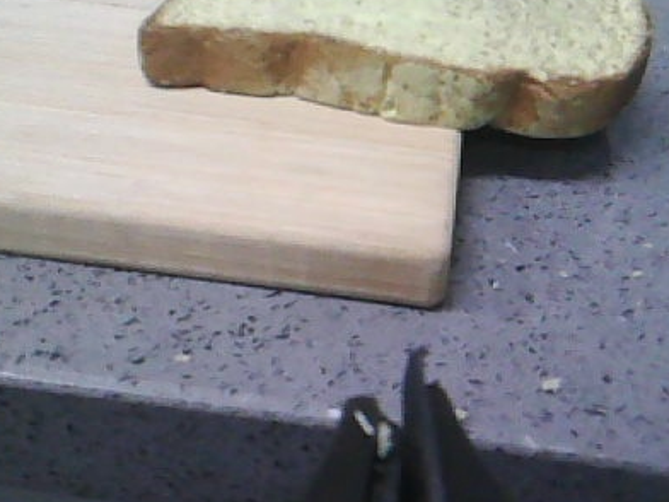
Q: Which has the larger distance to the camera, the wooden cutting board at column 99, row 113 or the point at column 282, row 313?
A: the wooden cutting board at column 99, row 113
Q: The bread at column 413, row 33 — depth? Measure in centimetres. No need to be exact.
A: 24 cm
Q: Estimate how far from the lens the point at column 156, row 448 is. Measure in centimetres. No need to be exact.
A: 18 cm
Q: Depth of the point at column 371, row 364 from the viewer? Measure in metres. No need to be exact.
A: 0.18 m
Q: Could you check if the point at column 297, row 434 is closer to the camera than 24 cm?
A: yep
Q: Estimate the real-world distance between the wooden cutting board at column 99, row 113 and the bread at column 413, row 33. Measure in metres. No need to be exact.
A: 0.09 m
